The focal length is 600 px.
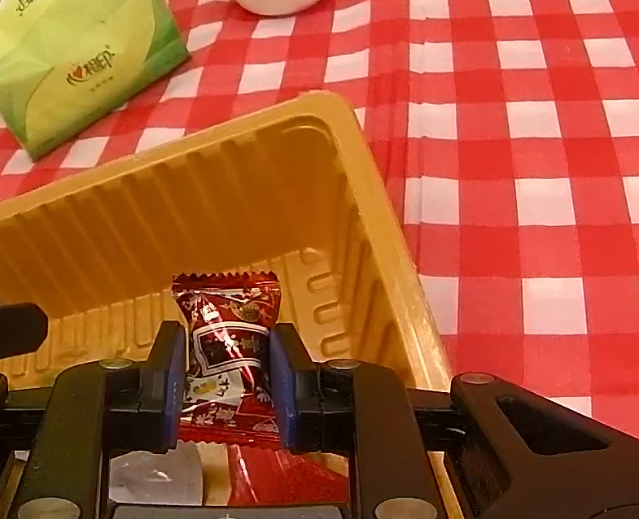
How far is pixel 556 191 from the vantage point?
0.279 metres

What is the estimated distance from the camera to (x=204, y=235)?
27.7 centimetres

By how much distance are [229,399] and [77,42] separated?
0.300 metres

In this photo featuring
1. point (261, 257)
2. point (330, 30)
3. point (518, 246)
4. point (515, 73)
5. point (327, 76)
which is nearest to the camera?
point (518, 246)

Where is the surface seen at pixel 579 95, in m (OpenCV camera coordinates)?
(0.148, -0.086, 0.310)

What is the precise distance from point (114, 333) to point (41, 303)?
0.149ft

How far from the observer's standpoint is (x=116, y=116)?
0.389 m

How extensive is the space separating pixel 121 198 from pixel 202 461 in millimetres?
120

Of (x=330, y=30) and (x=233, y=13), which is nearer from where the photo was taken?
(x=330, y=30)

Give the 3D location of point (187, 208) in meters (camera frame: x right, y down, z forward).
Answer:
(-0.059, -0.022, 0.267)

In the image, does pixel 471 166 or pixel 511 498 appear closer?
pixel 511 498

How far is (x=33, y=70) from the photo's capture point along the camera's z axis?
335mm

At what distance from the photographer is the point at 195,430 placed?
4.95 inches

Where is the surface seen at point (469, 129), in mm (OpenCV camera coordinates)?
(81, -67, 312)

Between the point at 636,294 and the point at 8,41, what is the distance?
38.2cm

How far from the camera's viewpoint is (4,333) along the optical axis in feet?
0.612

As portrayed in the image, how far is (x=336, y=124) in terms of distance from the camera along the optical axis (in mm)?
239

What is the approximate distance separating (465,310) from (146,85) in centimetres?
26.8

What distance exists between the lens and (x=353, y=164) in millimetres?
227

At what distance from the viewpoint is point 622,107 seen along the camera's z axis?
299 mm

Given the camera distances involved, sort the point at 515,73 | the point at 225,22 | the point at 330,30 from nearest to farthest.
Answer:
the point at 515,73 < the point at 330,30 < the point at 225,22

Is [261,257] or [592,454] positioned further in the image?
[261,257]

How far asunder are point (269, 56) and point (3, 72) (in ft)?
0.575
